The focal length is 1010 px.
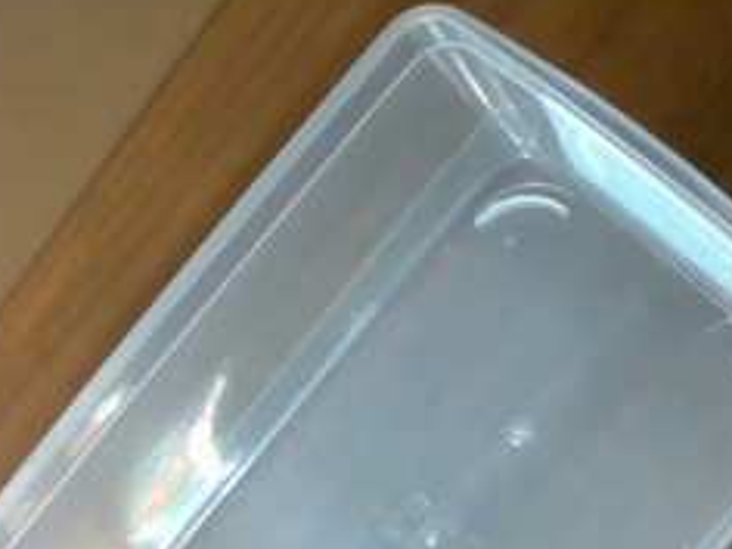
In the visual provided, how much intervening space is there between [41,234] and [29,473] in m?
0.193

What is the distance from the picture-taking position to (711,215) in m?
0.275

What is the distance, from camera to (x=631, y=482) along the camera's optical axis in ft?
1.172

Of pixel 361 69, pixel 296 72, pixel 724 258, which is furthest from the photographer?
pixel 296 72

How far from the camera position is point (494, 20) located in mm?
440

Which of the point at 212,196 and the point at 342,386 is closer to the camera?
the point at 342,386

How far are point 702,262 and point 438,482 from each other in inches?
5.32

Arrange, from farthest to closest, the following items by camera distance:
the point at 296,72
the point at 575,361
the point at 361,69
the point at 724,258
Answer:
1. the point at 296,72
2. the point at 575,361
3. the point at 361,69
4. the point at 724,258

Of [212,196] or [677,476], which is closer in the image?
[677,476]

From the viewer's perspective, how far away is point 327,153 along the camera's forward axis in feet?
1.119

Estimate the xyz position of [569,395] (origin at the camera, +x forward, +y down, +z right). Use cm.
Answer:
(37.7, 4.6, 7.8)

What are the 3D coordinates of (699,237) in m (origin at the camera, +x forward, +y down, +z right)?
(0.307, -0.012, 0.105)

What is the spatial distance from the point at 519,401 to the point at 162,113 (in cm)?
23.9

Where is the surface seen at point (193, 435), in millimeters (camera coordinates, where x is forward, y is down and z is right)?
(406, 64, -66)

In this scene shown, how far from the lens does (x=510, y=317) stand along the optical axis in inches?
15.56

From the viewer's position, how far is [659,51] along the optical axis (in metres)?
0.400

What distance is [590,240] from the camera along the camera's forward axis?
1.268ft

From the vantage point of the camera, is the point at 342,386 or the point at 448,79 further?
the point at 342,386

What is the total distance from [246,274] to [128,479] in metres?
0.098

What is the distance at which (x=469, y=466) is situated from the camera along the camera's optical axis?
0.388 metres

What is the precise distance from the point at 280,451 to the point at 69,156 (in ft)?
0.604

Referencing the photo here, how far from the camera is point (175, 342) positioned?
354mm

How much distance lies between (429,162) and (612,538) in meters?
0.158
